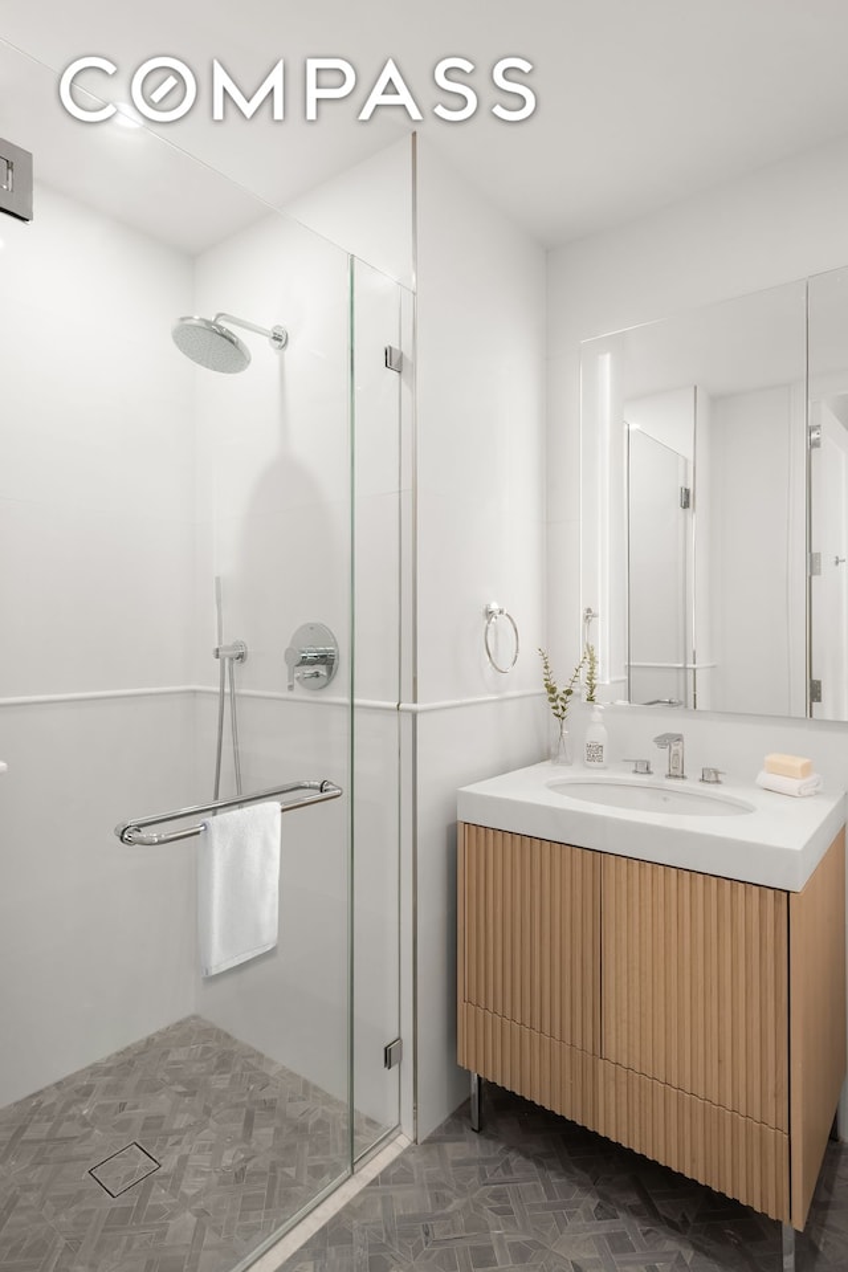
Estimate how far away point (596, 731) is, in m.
2.213
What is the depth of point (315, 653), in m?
1.659
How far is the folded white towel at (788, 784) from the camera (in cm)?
181.8
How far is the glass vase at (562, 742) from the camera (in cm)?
226.4
